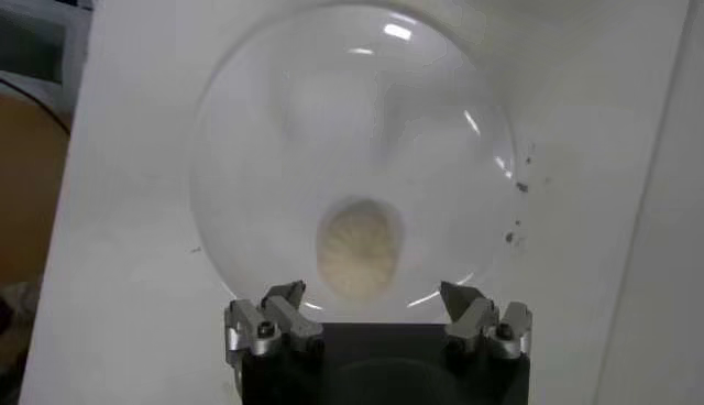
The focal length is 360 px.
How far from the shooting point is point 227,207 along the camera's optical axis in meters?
0.34

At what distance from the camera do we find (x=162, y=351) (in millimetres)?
348

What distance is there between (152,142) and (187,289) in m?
0.14

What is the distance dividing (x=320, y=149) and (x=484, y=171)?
0.554 ft

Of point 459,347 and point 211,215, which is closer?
point 459,347

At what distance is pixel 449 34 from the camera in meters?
0.36

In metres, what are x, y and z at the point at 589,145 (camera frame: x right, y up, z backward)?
(0.258, 0.064, -0.396)

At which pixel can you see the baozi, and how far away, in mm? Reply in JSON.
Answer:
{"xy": [360, 247], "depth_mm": 360}

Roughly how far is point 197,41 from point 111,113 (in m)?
0.10

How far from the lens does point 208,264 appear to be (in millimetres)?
328

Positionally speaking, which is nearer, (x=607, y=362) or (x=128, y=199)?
(x=128, y=199)

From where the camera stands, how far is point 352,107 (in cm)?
35.1

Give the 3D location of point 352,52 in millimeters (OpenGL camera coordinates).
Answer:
(-3, 142, -337)

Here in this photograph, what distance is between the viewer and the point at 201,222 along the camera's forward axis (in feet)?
1.08

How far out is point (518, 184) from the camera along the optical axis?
1.274 feet

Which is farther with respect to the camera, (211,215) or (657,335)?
(657,335)

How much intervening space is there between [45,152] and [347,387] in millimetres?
1087

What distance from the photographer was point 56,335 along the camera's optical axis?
333 mm
